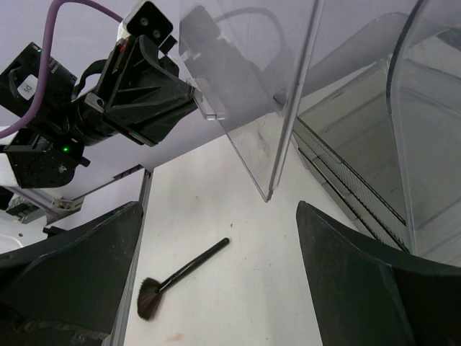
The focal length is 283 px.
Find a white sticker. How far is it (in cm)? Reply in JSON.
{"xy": [26, 86], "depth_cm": 27.7}
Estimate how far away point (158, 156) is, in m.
0.74
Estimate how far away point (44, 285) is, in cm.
7.1
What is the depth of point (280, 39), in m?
0.11
